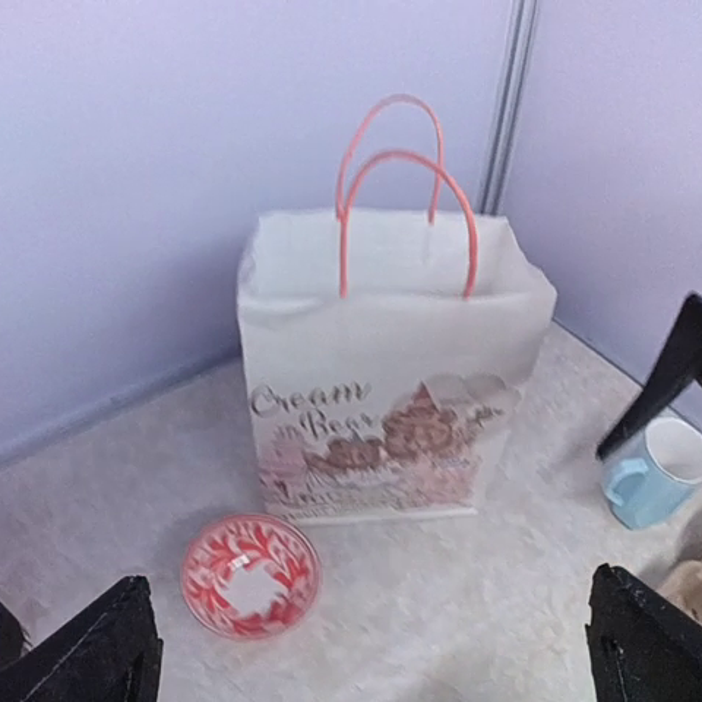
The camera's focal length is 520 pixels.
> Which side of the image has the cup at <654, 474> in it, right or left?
Right.
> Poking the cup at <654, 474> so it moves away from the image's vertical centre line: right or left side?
Left.
